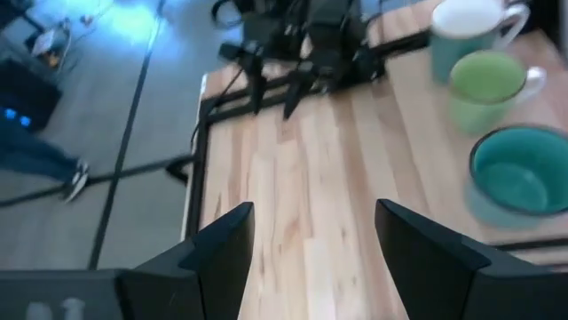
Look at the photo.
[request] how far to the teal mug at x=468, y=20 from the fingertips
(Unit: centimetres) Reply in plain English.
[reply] The distance from the fingertips to the teal mug at x=468, y=20 is 44.0 centimetres.
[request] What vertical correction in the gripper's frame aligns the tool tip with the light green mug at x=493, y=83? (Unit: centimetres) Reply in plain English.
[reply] The gripper's vertical error to the light green mug at x=493, y=83, expressed in its own frame, is 2.6 centimetres up.
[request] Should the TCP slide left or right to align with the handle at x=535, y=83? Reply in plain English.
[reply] Relative to the end effector, the handle at x=535, y=83 falls on the right.
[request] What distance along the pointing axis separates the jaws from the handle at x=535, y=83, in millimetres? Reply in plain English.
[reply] In the pointing direction, the distance still to close between the jaws and the handle at x=535, y=83 is 287 millimetres.
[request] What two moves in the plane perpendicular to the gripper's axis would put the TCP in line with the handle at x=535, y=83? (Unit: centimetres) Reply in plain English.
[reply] To center the handle at x=535, y=83 on the tool axis, the gripper moves 31.2 centimetres to the right and 2.7 centimetres up.
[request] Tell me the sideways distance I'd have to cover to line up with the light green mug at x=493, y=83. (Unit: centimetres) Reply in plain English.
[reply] The lateral offset of the light green mug at x=493, y=83 from the gripper fingertips is 26.3 centimetres to the right.
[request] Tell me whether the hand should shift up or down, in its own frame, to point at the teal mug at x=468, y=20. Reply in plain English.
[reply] In the gripper frame, the vertical direction toward the teal mug at x=468, y=20 is up.
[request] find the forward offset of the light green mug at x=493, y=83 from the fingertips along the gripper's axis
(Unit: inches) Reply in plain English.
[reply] Depth-wise, along the approach, the light green mug at x=493, y=83 lies in front of the fingers by 11.6 inches.
